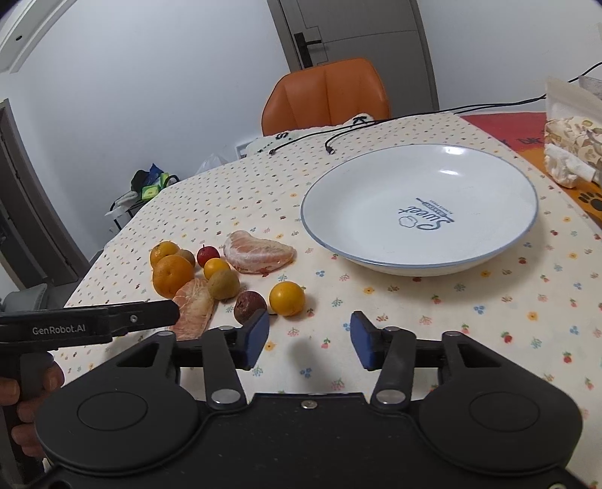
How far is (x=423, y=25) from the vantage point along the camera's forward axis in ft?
3.989

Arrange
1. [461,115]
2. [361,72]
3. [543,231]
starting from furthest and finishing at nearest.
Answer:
[361,72]
[461,115]
[543,231]

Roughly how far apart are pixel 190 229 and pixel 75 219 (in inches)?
109.00

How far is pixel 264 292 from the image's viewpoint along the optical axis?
0.229 metres

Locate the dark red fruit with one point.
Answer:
(250, 307)

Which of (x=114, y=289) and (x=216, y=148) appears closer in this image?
(x=114, y=289)

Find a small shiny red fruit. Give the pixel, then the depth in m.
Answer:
[208, 256], 0.274 m

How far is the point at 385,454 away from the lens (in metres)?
0.040

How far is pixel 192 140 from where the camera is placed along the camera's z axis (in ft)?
5.672

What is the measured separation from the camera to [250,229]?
32.4 centimetres

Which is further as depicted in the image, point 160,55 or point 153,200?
point 160,55

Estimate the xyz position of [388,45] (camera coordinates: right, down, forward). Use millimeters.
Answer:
(480, -1241, 1340)

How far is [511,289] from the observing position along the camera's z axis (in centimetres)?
15.6

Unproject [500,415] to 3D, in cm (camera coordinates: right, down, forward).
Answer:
(4.1, 3.6, 4.2)

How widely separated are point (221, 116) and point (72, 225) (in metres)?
1.933

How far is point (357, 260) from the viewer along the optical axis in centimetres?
17.2

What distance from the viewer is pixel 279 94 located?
92.4cm

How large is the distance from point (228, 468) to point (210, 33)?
1.967m

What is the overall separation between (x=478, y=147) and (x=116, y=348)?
51.5 cm
